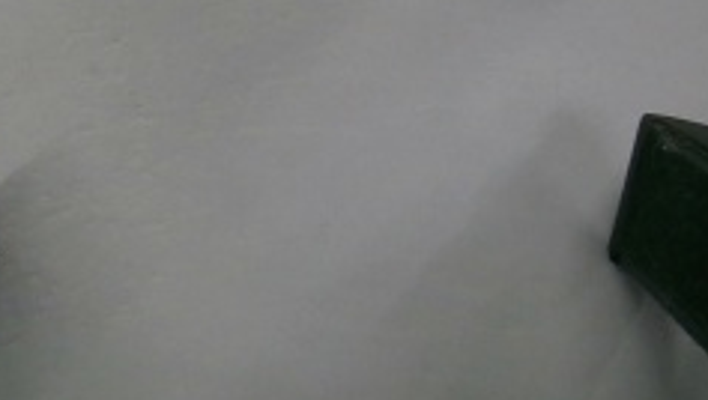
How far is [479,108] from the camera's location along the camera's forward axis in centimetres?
11.2

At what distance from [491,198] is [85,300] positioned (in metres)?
0.064

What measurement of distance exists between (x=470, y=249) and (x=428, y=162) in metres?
0.015

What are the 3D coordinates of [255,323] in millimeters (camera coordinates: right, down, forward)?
(-14, 18, 94)

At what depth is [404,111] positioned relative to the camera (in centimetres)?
10.9

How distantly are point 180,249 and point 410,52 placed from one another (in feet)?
0.170

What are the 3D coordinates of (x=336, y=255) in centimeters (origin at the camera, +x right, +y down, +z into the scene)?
(-0.3, 0.8, 9.9)

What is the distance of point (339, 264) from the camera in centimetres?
9.9

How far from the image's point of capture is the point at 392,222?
10.3cm

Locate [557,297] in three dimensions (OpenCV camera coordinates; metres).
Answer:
(0.030, 0.014, 0.103)

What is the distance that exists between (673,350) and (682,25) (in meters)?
0.059

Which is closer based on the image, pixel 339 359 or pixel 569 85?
pixel 339 359

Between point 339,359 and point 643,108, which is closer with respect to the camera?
point 339,359

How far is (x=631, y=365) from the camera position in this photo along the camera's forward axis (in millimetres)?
101

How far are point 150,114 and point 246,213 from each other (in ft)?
0.076

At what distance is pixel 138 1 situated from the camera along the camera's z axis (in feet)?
0.357

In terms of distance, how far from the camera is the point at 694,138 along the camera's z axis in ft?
0.270

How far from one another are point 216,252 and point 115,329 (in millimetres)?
18

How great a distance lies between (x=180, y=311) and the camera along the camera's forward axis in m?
0.093

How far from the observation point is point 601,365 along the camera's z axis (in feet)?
0.329
